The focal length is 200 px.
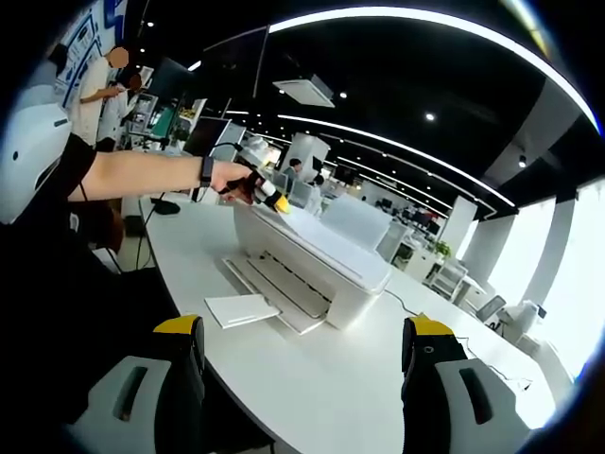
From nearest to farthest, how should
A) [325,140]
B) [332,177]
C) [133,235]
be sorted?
[133,235], [332,177], [325,140]

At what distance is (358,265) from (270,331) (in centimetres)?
22.4

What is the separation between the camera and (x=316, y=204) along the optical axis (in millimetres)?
3452

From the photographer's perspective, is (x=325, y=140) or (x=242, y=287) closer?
(x=242, y=287)

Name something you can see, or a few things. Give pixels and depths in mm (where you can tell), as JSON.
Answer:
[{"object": "paper", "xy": [307, 222]}, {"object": "white table", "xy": [378, 397]}, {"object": "white printer", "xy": [326, 265], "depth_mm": 352}]

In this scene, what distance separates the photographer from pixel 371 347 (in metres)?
0.380

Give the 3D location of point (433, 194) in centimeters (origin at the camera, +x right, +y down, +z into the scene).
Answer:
(349.3, -97.3, 452.7)

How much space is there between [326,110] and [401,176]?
2.507 metres

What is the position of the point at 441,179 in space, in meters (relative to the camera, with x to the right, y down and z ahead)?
(3.494, -1.298, 4.072)

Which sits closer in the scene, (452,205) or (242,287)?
(242,287)

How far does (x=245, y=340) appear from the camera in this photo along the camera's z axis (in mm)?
287

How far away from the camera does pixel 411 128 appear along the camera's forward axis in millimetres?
2955

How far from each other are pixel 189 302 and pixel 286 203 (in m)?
0.312

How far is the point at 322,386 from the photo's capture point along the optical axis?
0.248 m

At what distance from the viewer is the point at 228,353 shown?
0.807 feet

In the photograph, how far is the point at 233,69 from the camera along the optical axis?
106.37 inches

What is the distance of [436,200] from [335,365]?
216.09 inches

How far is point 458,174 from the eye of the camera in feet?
11.688
